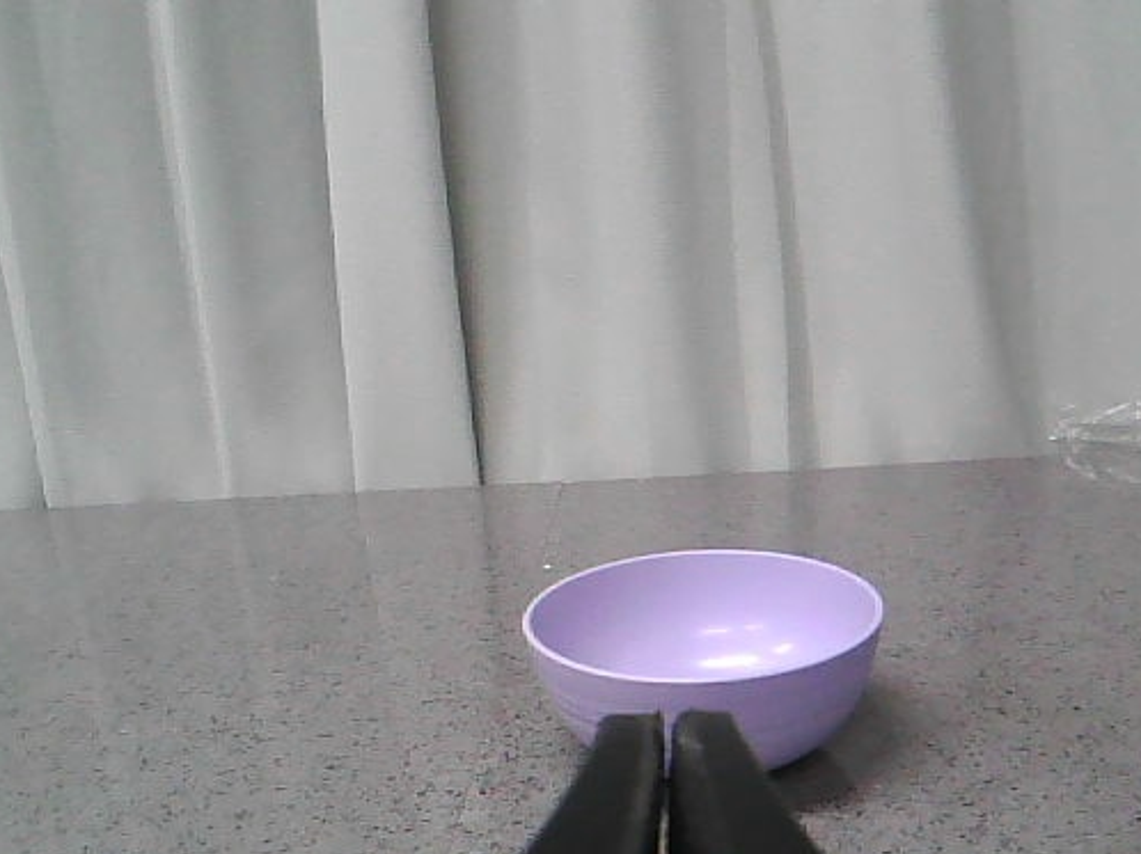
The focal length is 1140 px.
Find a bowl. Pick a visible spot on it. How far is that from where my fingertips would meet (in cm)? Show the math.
Where the fingertips would meet: at (671, 798), depth: about 12.0 cm
Bowl: at (759, 635), depth: about 47.0 cm
Forward = object depth - fingertip depth = 47.0 - 12.0 = 35.0 cm
Right of the fingertips: about 3.6 cm
Down from the fingertips: about 2.0 cm
Total distance = sqrt(forward^2 + right^2 + down^2) = sqrt(35.0^2 + 3.6^2 + 2.0^2) = 35.2 cm
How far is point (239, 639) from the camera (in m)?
0.579
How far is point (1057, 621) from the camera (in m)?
0.545
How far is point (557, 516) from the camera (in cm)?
76.9
